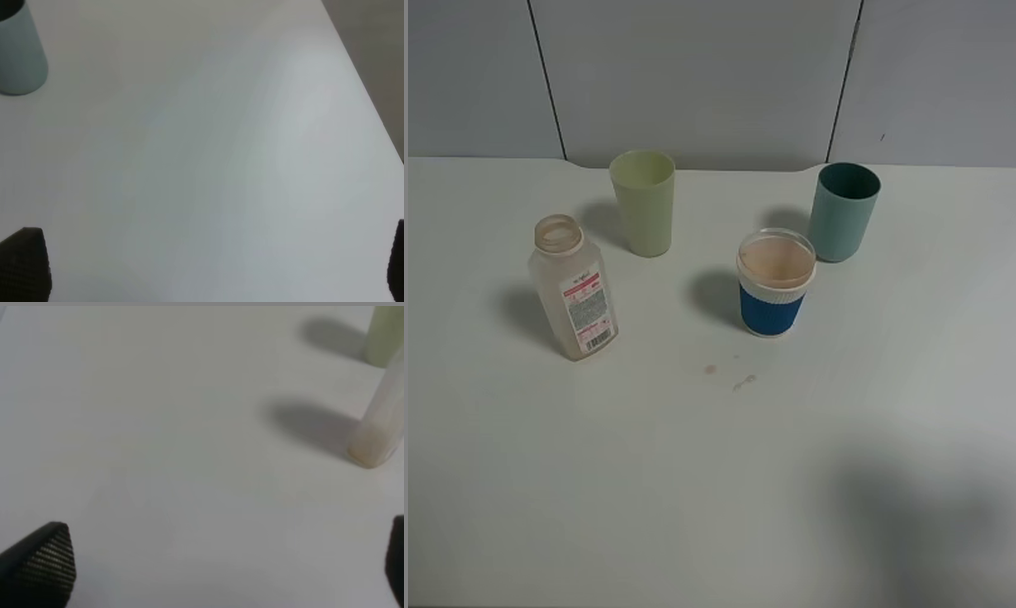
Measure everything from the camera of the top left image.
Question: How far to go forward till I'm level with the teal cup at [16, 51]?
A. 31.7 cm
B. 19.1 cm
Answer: A. 31.7 cm

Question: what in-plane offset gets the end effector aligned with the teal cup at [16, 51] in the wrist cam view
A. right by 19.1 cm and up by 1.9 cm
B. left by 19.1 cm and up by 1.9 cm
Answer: B. left by 19.1 cm and up by 1.9 cm

